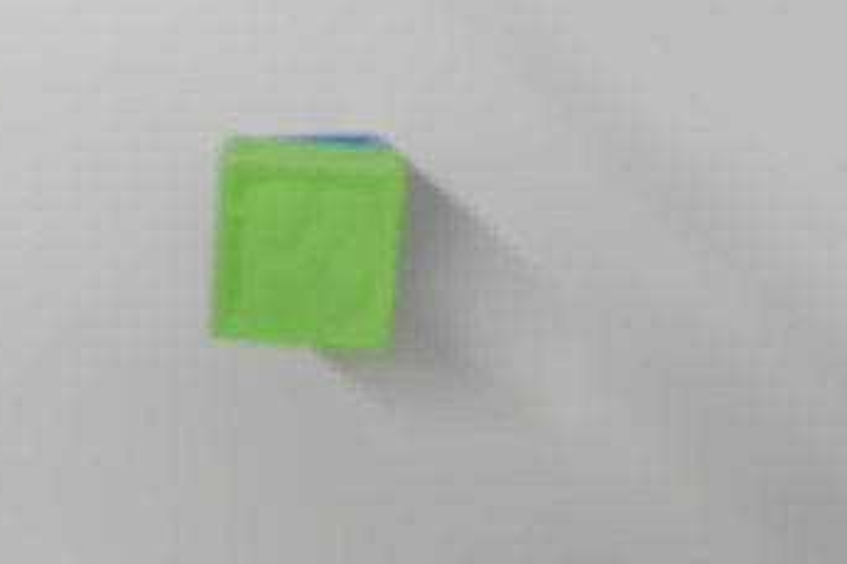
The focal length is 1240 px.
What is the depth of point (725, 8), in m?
0.44
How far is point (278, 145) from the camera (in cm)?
39.3
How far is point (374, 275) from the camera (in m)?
0.36
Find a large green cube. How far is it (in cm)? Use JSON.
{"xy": [308, 209], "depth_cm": 35.6}
